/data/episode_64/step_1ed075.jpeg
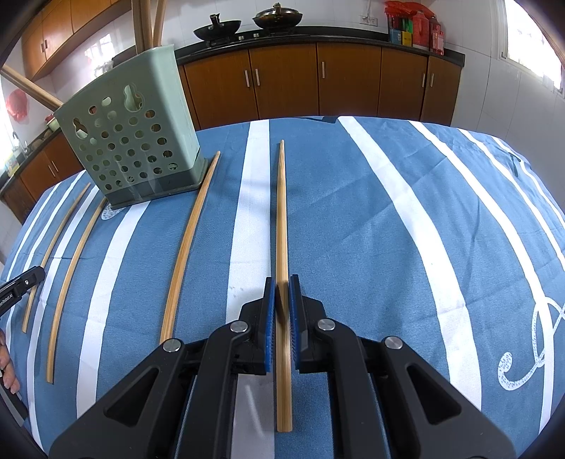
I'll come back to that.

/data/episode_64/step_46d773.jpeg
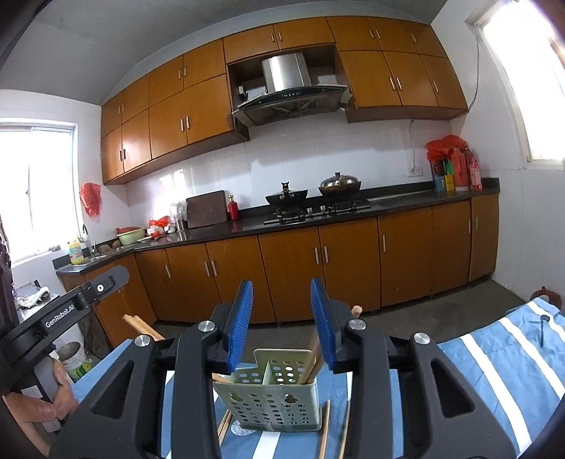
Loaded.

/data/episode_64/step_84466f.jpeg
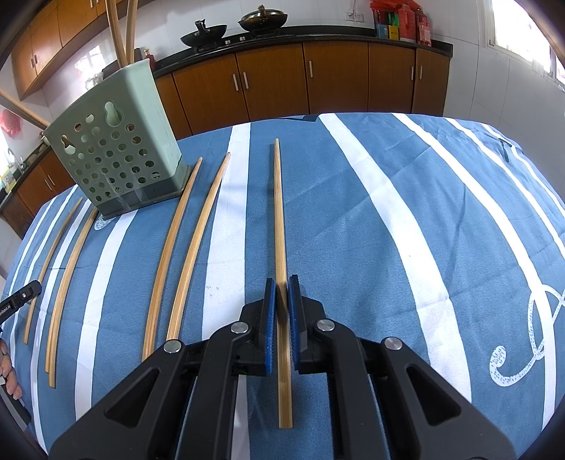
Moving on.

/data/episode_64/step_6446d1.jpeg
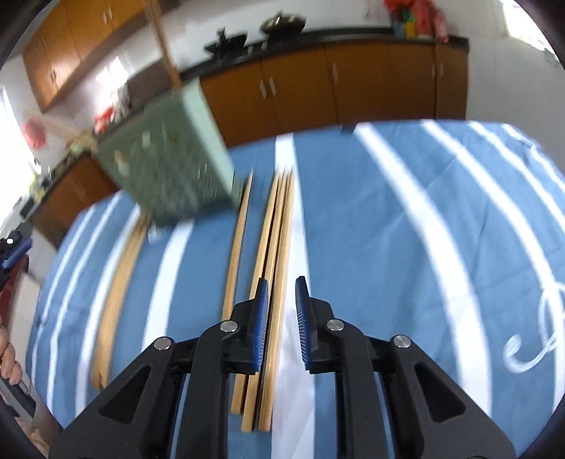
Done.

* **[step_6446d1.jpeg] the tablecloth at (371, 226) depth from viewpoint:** 182 mm.
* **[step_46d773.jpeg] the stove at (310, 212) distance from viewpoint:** 1465 mm.
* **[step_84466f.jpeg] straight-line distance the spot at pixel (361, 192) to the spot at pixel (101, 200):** 278 mm.
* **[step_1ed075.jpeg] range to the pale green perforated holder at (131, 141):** 149 mm.
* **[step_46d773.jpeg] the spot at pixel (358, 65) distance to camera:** 1235 mm.
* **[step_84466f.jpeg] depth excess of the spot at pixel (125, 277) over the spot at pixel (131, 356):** 43 mm.
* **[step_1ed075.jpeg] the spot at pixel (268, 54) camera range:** 904 mm.
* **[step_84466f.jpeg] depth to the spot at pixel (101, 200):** 187 mm.
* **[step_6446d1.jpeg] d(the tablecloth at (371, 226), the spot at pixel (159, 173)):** 214 mm.
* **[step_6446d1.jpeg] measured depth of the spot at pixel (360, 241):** 175 mm.
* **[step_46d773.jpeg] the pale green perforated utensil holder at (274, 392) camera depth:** 198 mm.
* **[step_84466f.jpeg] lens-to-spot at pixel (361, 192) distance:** 175 mm.
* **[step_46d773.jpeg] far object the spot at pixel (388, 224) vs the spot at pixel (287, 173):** The spot at pixel (287, 173).
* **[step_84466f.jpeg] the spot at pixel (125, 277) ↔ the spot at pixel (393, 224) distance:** 221 mm.
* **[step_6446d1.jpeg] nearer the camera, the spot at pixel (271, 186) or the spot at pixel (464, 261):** The spot at pixel (464, 261).
